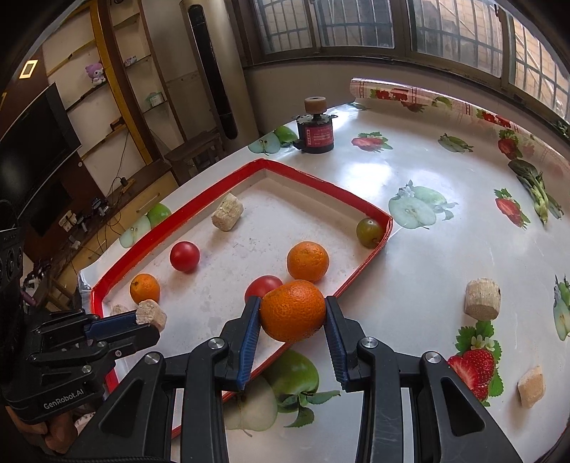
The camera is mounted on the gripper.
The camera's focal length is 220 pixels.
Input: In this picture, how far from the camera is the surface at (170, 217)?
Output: The range from the camera to the surface at (170, 217) is 0.240 meters.
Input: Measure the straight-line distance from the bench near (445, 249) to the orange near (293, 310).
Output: The orange near (293, 310) lies at a distance from the bench near (445, 249) of about 0.181 meters.
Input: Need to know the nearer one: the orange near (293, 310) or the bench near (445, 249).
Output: Of the orange near (293, 310) and the bench near (445, 249), the camera is closer to the orange.
